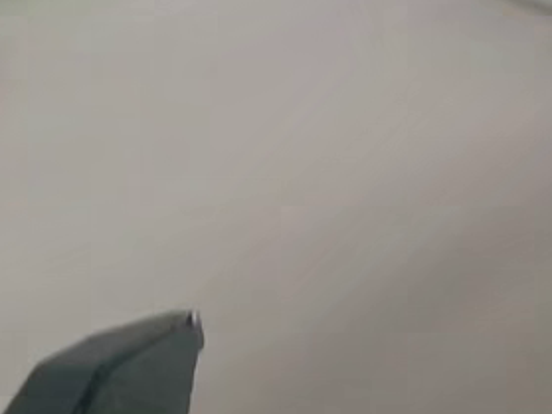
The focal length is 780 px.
> Measure how far the surface at column 26, row 395 and the surface at column 194, row 355 are from each other. Give it in cm. No need to be exact. Leave out the unit.
3
> How far from the camera would you say the surface at column 111, row 411 is? Give it in cm. No need to be exact. Leave out the unit.
7
> Which is closest to the camera between the surface at column 194, row 355 and the surface at column 121, row 399?
surface at column 121, row 399
> I want to know how far the surface at column 26, row 395 is from the camera. Give it in cm. No need to be exact. Leave out the unit.
7
